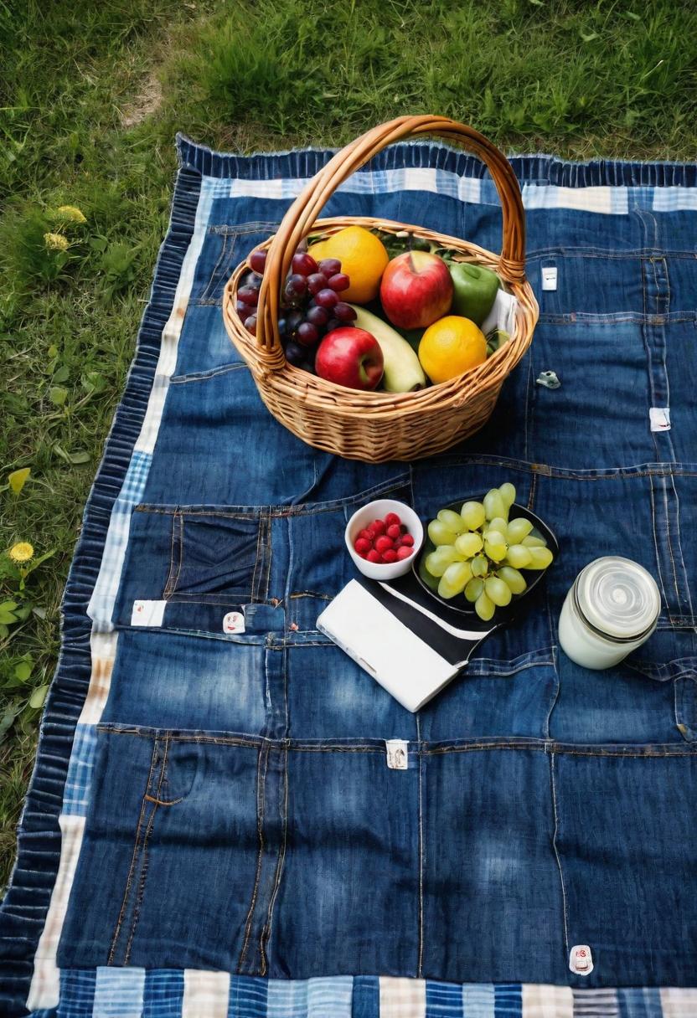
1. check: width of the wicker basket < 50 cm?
Yes.
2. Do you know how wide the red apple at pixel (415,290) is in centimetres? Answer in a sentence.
In reality, the red apple at pixel (415,290) is 7.6 cm wide.
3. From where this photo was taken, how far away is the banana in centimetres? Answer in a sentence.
Relative to the camera, the banana sits at a depth of 103.0 cm.
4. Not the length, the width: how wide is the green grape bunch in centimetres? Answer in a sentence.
The width of the green grape bunch is 12.0 cm.
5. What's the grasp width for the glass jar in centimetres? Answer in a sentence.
The width across the glass jar works out to 8.9 cm.
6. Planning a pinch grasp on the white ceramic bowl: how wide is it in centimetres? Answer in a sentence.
From the image, the width of the white ceramic bowl is estimated at 8.6 cm.
